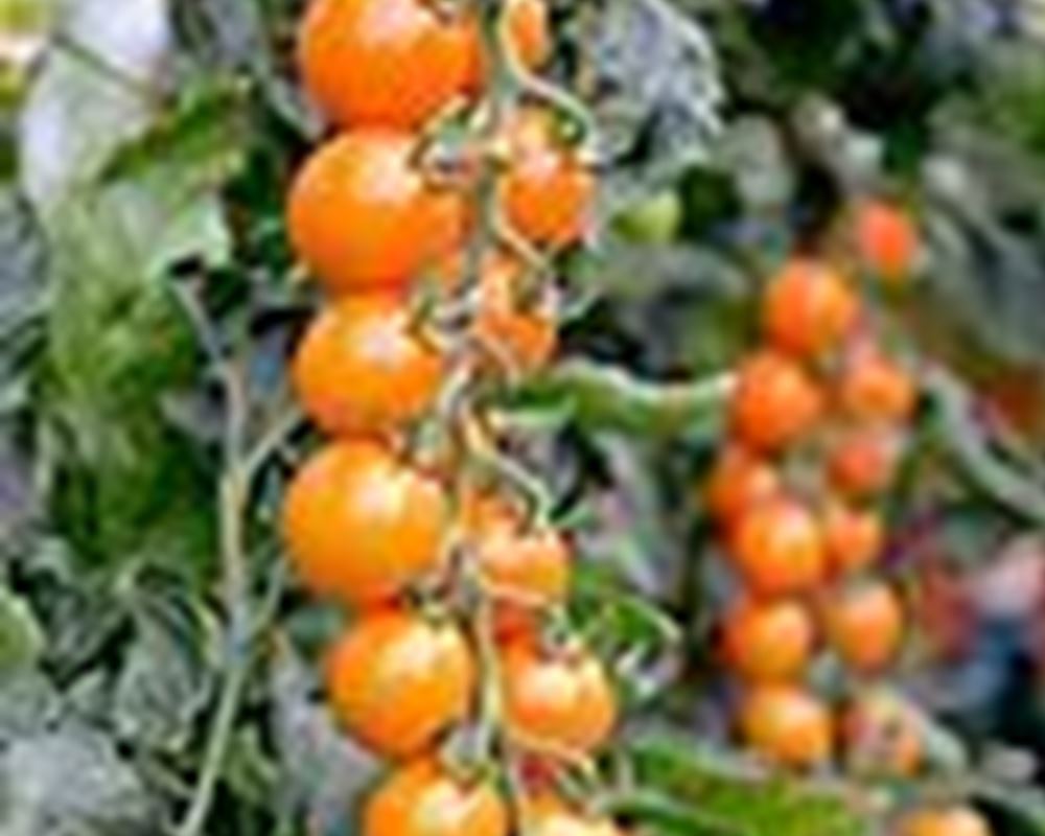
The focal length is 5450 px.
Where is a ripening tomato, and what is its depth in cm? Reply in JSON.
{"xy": [371, 213], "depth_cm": 92.1}
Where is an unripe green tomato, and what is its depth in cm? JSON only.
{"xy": [652, 218], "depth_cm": 120.7}
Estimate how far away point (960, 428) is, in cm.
141.5
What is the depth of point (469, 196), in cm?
92.6
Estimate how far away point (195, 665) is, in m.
0.988
